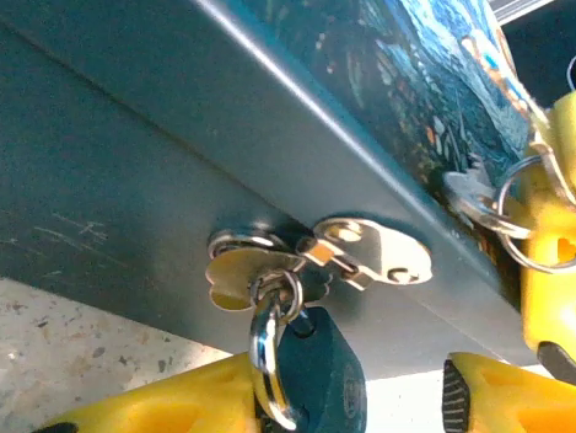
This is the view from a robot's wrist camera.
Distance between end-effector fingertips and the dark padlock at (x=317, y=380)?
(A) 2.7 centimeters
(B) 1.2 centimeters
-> B
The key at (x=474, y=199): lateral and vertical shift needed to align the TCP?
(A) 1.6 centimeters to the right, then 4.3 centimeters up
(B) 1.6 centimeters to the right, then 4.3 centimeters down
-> A
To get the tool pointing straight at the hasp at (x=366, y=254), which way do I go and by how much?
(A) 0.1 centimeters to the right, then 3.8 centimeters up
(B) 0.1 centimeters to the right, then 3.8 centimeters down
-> A
